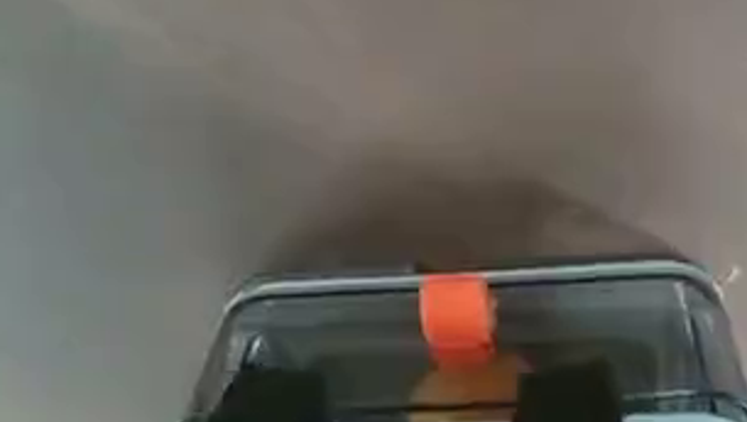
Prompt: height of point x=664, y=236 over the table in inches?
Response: 0.0 inches

